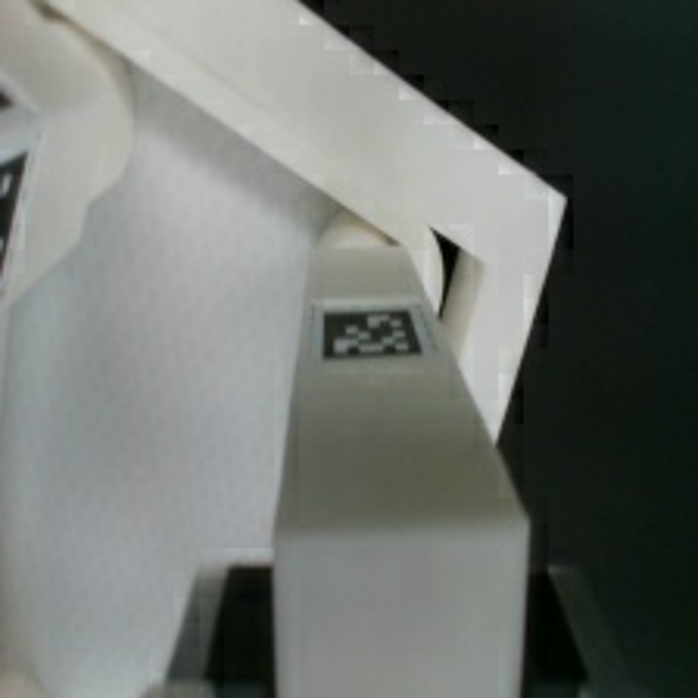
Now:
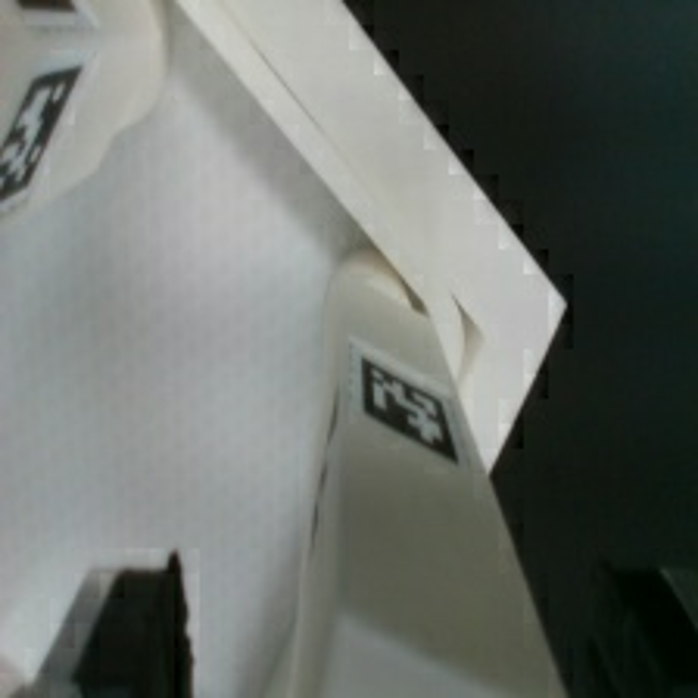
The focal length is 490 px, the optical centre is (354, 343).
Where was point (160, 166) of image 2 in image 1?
[144, 216]
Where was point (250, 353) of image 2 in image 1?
[250, 357]
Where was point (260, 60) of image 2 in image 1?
[207, 75]
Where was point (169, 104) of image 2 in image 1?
[144, 154]
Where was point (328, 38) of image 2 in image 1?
[268, 25]
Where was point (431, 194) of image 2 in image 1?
[390, 132]
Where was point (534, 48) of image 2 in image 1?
out of view
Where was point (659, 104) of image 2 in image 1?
out of view
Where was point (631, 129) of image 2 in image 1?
out of view
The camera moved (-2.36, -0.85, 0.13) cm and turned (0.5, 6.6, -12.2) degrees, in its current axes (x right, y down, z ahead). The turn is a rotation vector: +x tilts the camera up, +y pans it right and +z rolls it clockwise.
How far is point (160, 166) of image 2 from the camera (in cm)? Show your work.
Match in image 1: (144, 216)
Lens distortion: small, but non-square pixels can throw off triangulation
Depth ≈ 17.4 cm
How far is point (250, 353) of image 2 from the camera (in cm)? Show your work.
Match in image 1: (250, 357)
Lens distortion: small
Corrected for the turn = (250, 357) rotated by (-0.5, -6.6, 12.2) degrees = (189, 333)
Shift in x = 189 − 250 = -61 px
Pixels from centre = 189 − 354 = -165 px
Depth = (focal length × move right − pixels from centre × move ahead) ÷ shift = (490 × (-2.36) − (-165) × 0.13) ÷ (-61) = (-1156.4 − (-21.45)) ÷ (-61) = -1134.95 ÷ (-61) = 18.6 cm
